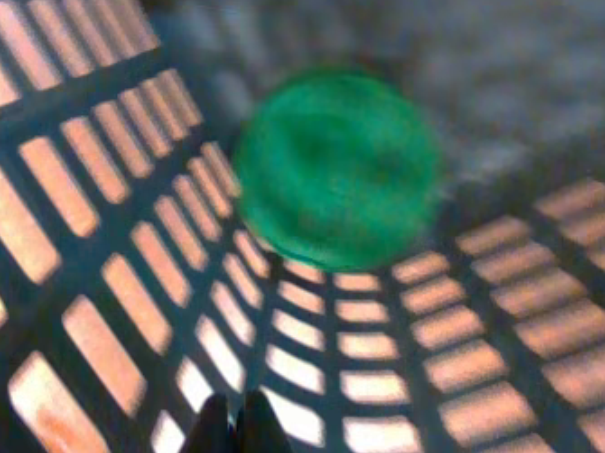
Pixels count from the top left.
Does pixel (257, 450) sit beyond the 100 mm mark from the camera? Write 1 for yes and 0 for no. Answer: 0
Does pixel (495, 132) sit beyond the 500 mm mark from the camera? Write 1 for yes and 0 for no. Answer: 0
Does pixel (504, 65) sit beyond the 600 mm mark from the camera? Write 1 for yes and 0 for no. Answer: 0
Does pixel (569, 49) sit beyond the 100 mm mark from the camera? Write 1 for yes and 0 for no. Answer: 1
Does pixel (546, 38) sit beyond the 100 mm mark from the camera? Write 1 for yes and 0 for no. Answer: 1
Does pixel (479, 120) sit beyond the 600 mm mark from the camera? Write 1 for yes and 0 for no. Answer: 0
